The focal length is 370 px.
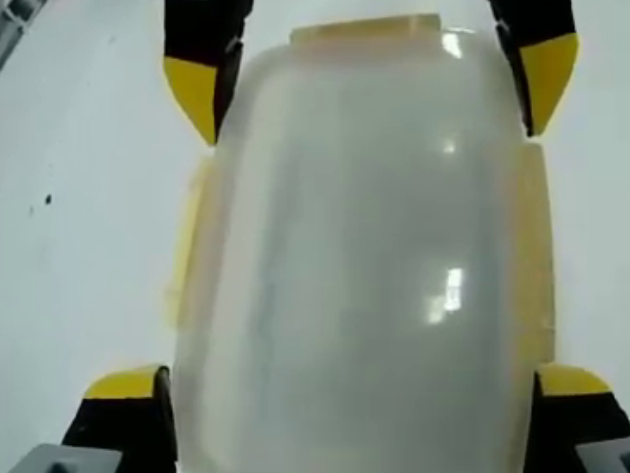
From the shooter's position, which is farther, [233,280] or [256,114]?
[256,114]

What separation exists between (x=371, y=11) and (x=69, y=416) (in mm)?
375

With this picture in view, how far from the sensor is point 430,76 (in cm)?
16.8

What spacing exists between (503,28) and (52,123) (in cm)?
43.9

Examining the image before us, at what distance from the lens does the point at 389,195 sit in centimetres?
15.8

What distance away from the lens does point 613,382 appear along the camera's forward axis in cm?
11.8

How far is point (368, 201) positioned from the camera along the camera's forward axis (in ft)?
0.53

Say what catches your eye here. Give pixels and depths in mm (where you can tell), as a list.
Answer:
- yellow latches (532, 251)
- clear plastic food container (365, 285)
- white table (45, 285): 250 mm

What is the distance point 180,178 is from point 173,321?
92mm

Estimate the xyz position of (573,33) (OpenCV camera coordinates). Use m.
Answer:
(0.078, -0.060, 0.078)

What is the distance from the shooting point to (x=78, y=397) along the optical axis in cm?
20.8

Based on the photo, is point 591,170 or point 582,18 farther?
point 582,18

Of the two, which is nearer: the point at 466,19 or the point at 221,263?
the point at 221,263

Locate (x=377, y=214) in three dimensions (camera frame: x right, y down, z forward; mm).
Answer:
(27, -9, 157)

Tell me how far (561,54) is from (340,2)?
0.20 meters

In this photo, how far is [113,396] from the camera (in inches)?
3.27

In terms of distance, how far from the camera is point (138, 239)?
0.23 metres

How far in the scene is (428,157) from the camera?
0.515ft
